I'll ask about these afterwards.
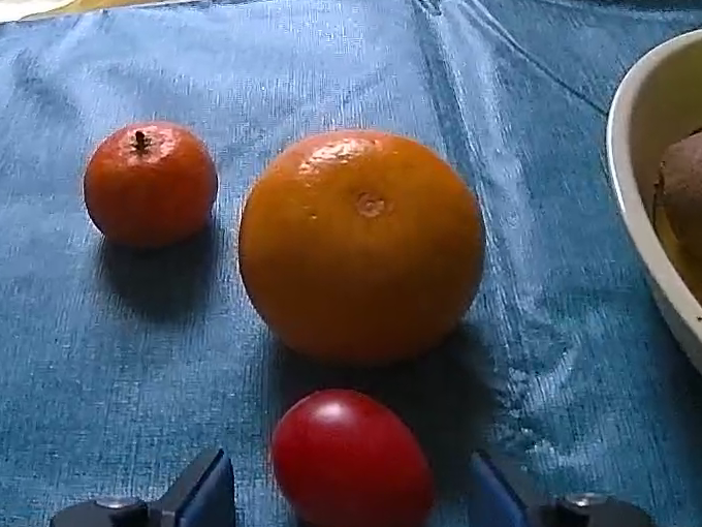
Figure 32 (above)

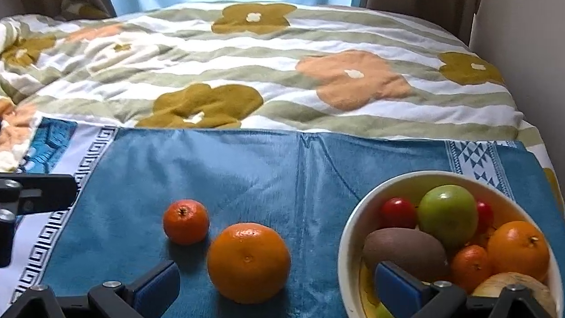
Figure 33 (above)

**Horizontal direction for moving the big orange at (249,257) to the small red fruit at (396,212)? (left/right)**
right

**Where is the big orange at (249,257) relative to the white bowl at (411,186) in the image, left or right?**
left

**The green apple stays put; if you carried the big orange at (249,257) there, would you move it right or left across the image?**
right

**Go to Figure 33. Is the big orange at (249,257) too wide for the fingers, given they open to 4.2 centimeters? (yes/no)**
yes

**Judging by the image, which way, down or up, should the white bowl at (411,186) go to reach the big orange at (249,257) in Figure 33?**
down

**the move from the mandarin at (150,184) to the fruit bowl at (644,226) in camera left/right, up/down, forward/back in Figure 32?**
12.3 centimeters to the right, 1.3 centimeters down and 3.0 centimeters back

